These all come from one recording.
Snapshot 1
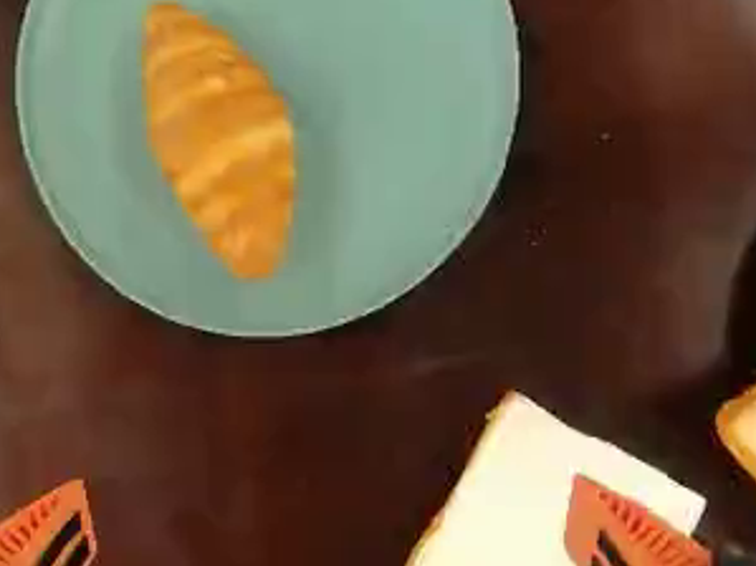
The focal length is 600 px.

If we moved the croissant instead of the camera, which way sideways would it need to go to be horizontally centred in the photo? right
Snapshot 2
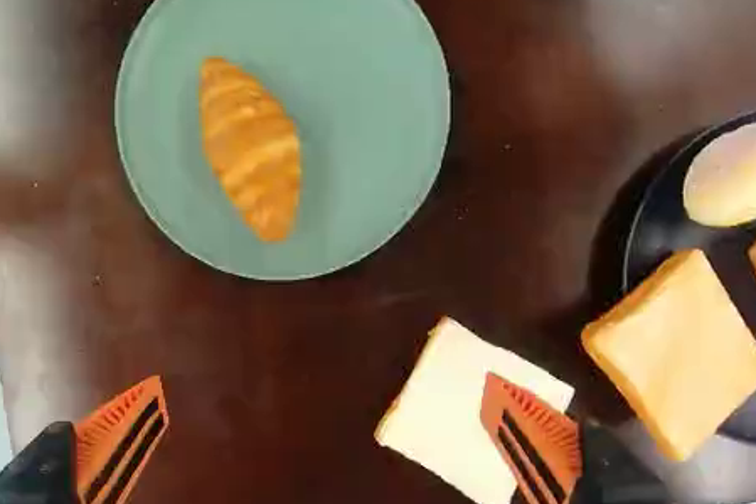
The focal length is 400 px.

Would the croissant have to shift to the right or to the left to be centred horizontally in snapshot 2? right
